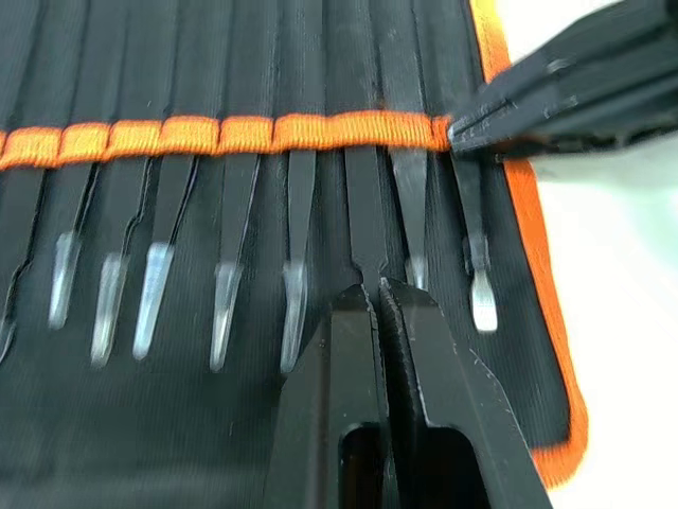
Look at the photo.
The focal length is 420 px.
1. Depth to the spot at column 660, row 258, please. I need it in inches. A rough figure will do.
4 in
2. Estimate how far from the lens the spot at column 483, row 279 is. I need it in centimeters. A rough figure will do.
11 cm
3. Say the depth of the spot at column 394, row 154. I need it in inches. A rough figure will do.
5 in
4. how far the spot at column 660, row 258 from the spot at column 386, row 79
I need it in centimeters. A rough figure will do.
9 cm
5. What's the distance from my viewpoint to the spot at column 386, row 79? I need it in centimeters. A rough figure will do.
13 cm
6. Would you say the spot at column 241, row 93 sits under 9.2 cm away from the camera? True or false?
False
